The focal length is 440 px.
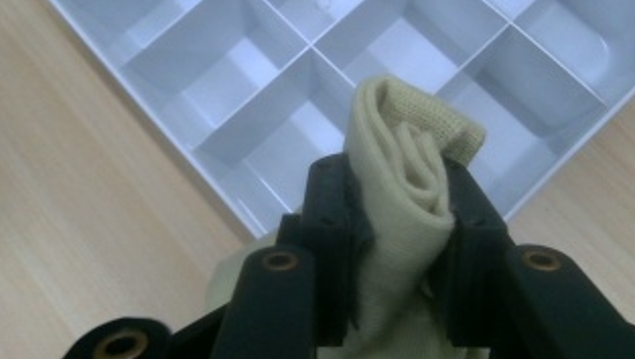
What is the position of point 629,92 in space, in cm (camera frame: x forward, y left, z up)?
(17.5, -13.1, 3.6)

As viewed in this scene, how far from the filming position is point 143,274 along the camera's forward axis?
10.80 inches

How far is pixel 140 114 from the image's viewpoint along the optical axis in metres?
0.29

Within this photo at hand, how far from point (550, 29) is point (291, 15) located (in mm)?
165

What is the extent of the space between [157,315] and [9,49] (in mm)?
211

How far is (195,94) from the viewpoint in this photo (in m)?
0.28

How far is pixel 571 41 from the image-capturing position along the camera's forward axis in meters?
0.26

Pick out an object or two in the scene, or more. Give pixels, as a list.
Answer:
- cloth [406, 171]

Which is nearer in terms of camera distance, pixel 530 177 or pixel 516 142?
pixel 530 177

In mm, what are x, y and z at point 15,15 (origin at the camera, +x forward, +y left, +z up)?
(314, 211, 116)

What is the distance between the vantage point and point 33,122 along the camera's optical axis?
29.9 cm

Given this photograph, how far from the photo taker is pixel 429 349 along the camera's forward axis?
0.284 feet

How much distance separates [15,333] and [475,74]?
31.7 centimetres

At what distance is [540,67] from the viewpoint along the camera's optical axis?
0.22 meters

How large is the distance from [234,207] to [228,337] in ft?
0.44

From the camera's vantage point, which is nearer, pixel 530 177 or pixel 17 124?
pixel 530 177

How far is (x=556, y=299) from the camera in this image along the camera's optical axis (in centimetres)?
5.9

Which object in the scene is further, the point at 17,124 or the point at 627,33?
the point at 17,124
